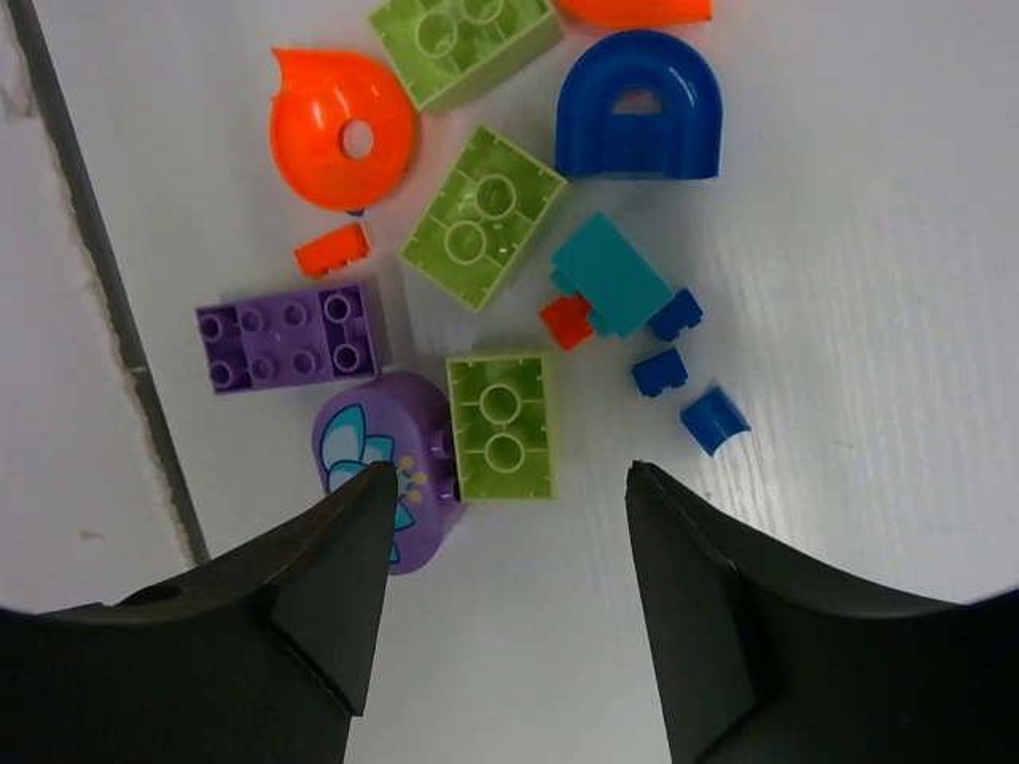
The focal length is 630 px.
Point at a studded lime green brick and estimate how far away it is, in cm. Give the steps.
Position in the image: (500, 398)
Opposite edges: (499, 357), (504, 499)
Size in pixels = √((504 − 499)² + (499 − 357)²) = 142 px
True size ≈ 4.5 cm
Depth = focal length × true size / size in pixels = 630 × 4.5 / 142 = 20.0 cm
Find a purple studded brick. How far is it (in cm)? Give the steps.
Position in the image: (298, 338)
Opposite edges: (281, 295), (293, 385)
Size in pixels = √((293 − 281)² + (385 − 295)²) = 91 px
True size ≈ 3.0 cm
Depth = focal length × true size / size in pixels = 630 × 3.0 / 91 = 20.8 cm
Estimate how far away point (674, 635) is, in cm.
10.8
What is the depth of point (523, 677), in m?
0.24
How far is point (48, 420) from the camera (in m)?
0.25
